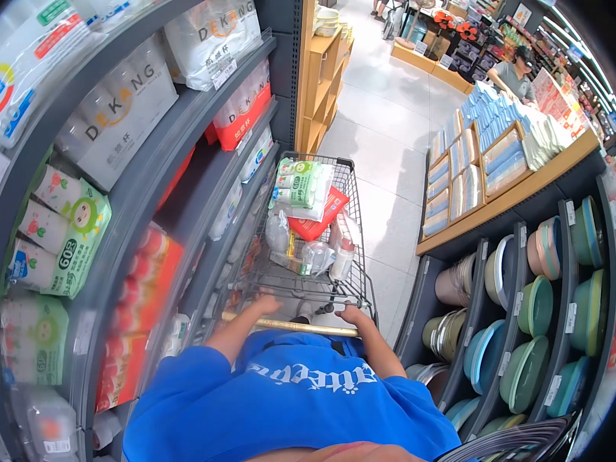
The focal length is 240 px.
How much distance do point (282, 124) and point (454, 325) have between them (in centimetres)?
145.2

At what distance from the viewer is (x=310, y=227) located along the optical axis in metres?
1.160

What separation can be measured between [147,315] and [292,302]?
1169mm

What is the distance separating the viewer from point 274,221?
110.8 cm

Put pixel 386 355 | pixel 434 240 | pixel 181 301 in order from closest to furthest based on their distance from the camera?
pixel 386 355
pixel 181 301
pixel 434 240

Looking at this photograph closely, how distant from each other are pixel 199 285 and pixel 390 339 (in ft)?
4.743

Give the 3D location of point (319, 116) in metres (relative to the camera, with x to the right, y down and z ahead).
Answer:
(0.091, -0.756, 1.444)

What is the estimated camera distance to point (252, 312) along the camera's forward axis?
0.624 m

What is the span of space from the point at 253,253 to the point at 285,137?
0.721 m

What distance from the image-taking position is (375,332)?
1.966 feet

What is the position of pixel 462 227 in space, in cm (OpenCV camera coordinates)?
(94.2, -2.7, 122.3)

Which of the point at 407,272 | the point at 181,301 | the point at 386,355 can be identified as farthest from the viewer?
the point at 407,272

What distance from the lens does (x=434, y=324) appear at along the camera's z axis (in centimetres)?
134.3

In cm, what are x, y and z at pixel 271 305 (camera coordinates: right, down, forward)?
(-11.2, 23.4, 71.2)

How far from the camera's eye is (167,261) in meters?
0.559

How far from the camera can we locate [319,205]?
111.0 centimetres

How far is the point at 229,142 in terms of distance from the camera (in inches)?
28.39

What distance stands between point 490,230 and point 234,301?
1563 mm

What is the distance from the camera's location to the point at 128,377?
451 mm

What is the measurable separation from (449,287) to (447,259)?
8.44 inches

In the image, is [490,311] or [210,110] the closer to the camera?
[210,110]
